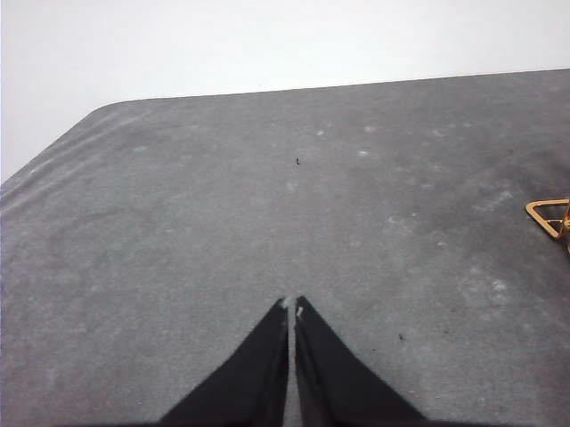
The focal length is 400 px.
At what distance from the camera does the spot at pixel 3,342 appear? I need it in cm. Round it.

27 centimeters

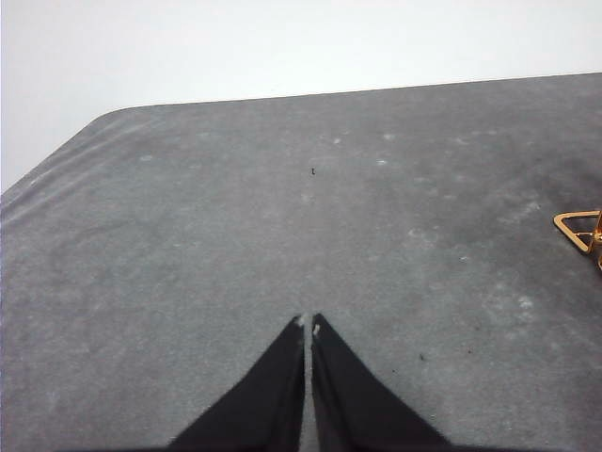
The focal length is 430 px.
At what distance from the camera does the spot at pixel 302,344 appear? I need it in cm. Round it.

11 centimeters

